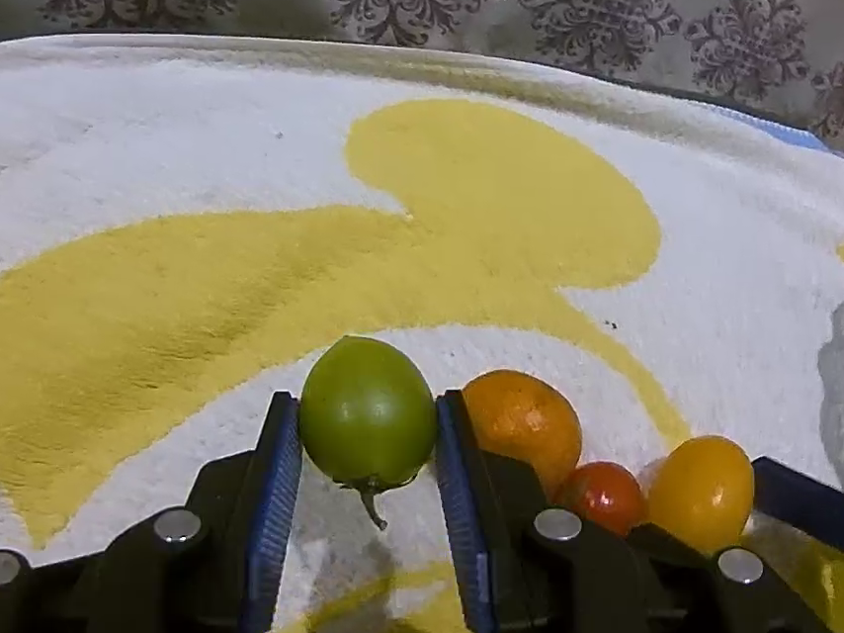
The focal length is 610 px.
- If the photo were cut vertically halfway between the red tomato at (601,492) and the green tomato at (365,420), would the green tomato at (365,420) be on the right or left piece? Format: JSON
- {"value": "left"}
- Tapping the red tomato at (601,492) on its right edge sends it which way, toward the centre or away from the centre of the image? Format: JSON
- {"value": "toward the centre"}
